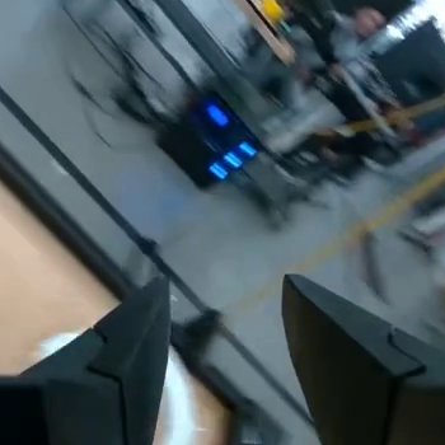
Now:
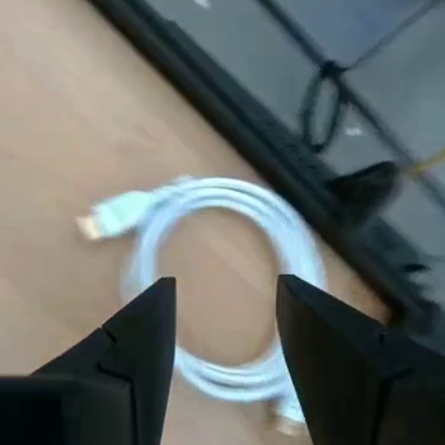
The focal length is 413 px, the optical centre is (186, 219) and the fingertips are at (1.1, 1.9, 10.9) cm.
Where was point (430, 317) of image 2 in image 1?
[252, 409]
